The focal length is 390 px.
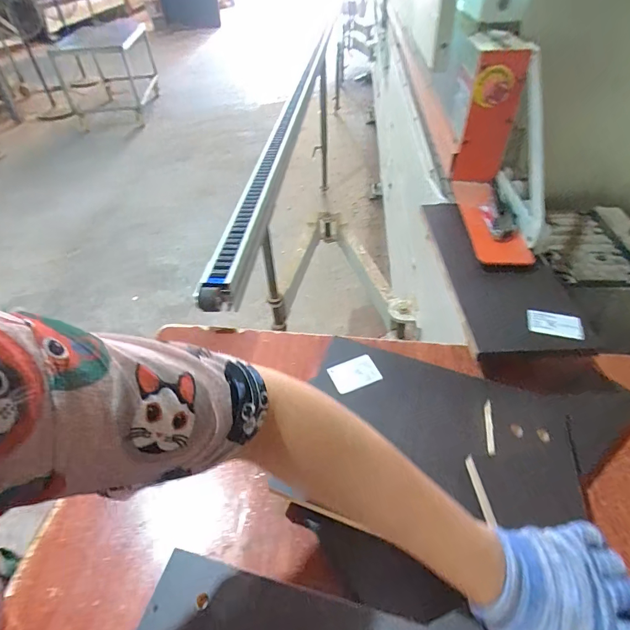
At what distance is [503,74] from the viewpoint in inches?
24.64

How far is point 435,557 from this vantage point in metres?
0.288

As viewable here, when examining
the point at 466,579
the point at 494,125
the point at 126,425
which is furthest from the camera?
the point at 494,125

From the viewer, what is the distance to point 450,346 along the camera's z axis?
57.5 centimetres

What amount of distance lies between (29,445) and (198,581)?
276 mm

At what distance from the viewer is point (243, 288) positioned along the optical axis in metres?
0.659

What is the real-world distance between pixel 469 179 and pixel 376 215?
69.82 inches

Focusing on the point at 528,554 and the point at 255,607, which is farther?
the point at 255,607

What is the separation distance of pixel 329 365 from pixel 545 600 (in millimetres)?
291

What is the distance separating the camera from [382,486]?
0.289 m

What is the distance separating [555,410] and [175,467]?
16.32 inches

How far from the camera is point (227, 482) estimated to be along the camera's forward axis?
441 mm

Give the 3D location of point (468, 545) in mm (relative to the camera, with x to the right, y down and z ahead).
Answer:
(114, 172, 287)

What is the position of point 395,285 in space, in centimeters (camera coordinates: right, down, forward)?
(29.3, -10.7, 139.8)

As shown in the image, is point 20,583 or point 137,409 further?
point 20,583

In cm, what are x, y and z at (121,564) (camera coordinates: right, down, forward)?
(-19.6, 25.3, 39.1)

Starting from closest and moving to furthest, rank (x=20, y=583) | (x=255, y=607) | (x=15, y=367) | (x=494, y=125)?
(x=15, y=367) < (x=255, y=607) < (x=20, y=583) < (x=494, y=125)

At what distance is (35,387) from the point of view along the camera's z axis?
15.6cm

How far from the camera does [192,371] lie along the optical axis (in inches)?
8.90

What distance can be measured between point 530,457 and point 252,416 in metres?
0.314

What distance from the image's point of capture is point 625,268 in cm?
62.8

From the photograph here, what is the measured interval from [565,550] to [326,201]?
2.543 metres
